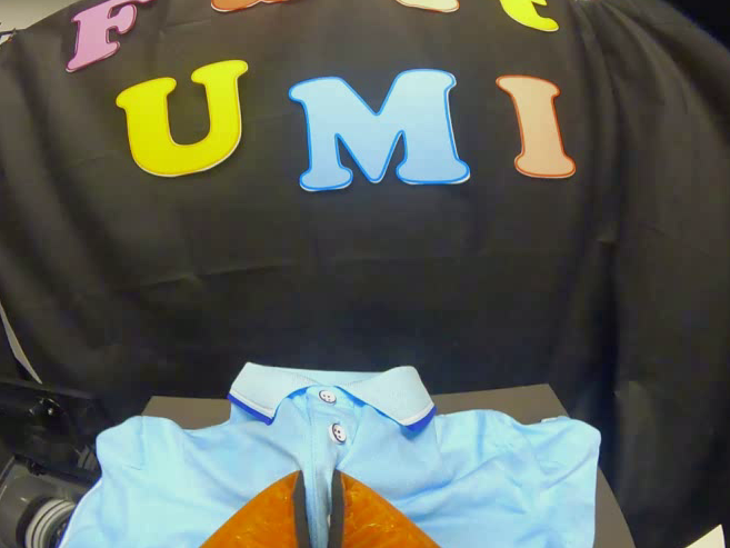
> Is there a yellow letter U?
Yes, there is a yellow letter U on the black cloth.
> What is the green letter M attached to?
The letter M is light blue, not green, and it's on the black cloth.
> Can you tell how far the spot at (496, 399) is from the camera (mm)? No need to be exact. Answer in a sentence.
I'd say 309 mm.
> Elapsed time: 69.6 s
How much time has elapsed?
69.6 s
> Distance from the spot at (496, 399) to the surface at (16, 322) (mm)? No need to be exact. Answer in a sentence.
The distance is about 1133 mm.
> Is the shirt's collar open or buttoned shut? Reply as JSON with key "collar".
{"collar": "open"}
